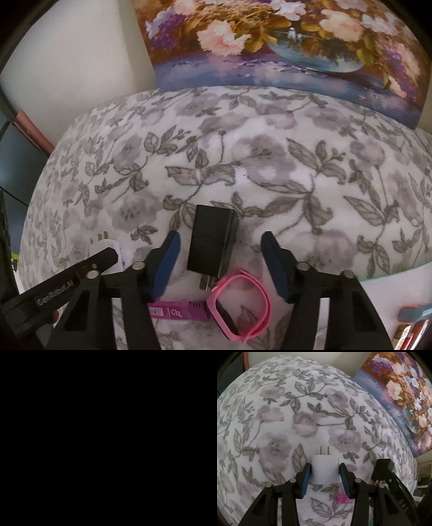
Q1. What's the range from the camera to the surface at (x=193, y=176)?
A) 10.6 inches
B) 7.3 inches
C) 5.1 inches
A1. B)

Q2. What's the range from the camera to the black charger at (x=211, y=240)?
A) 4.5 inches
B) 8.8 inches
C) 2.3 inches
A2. A)

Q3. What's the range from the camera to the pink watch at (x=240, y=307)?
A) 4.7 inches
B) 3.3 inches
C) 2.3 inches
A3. A)

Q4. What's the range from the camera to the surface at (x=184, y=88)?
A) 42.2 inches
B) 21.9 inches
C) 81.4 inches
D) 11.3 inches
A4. D)

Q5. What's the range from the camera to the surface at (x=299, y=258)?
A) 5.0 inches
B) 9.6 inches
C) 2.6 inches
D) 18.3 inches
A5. A)

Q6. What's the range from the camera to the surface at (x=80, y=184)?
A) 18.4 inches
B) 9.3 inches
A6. B)

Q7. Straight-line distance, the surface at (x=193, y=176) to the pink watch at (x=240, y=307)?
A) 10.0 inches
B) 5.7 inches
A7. B)

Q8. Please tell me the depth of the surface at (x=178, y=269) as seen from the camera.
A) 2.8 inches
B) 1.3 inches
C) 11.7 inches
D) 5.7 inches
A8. D)

